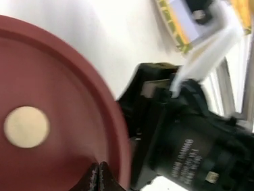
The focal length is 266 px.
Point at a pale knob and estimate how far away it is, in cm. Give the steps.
Location: (25, 126)
Endpoints: (3, 127), (49, 127)
Apparent size = 49 - 3 = 46 px
Actual size ~ 2.4 cm
Depth = focal length * actual size / apparent size = 266 * 2.4 / 46 = 13.9 cm
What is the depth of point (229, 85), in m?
0.395
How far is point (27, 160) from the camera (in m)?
0.146
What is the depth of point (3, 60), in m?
0.137
